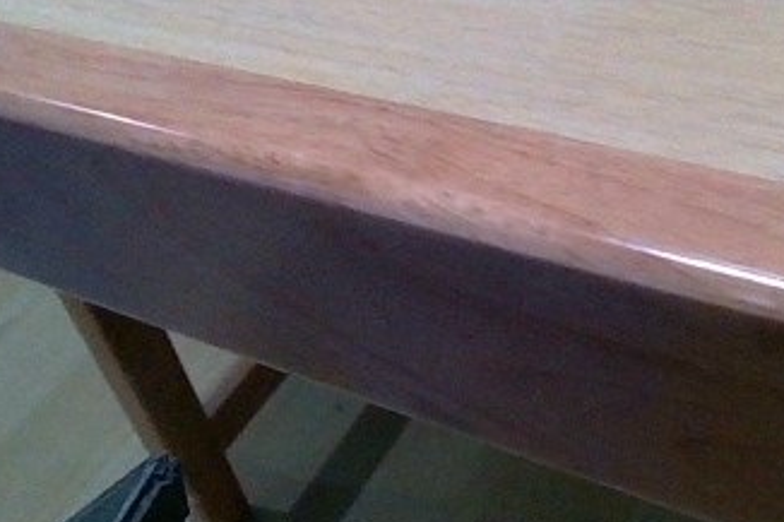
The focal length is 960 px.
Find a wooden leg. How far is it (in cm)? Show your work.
Pixel: (138, 357)
Opposite edges: (132, 424), (193, 389)
Size in pixels = sqrt((193 - 132)^2 + (424 - 389)^2) = 70 px
Physical size ≈ 5.8 cm
Distance = focal length * physical size / size in pixels = 960 * 5.8 / 70 = 79.5 cm
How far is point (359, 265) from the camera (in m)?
0.132
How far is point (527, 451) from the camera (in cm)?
14.3
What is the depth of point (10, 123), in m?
0.151
